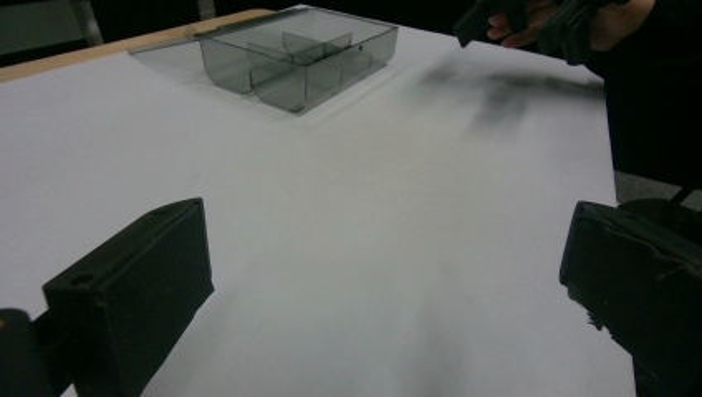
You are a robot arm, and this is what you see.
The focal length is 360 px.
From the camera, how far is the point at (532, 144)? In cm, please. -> The range from the camera to the point at (532, 144) is 31.2 cm.
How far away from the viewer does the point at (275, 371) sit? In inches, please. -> The point at (275, 371) appears at a camera distance of 5.7 in.
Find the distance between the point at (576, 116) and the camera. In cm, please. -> From the lens, the point at (576, 116) is about 36.2 cm away.
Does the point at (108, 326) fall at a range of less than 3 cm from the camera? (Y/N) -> N.
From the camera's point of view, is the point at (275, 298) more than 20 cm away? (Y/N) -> N.
